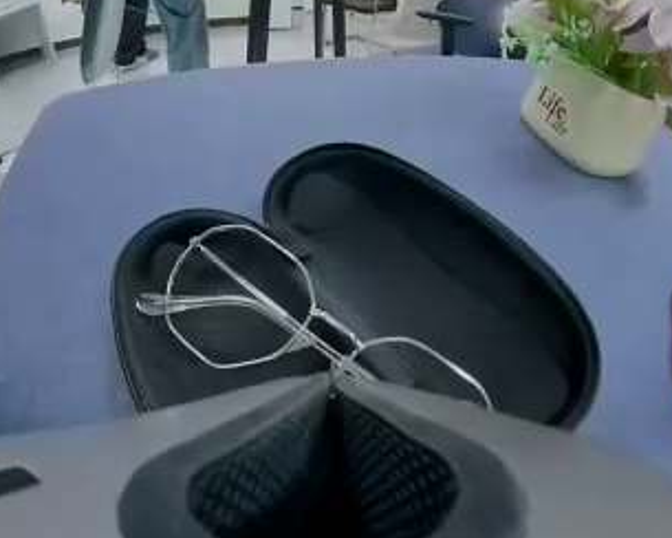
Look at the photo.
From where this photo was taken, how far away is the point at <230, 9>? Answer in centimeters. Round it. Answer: ~278 cm.
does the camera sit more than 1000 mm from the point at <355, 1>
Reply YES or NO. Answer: YES.
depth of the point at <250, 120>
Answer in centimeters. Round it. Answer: ~25 cm.
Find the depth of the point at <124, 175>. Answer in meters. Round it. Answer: ~0.20 m.
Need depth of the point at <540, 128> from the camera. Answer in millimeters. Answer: ~263 mm.
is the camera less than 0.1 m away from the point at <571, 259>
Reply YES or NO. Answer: NO.
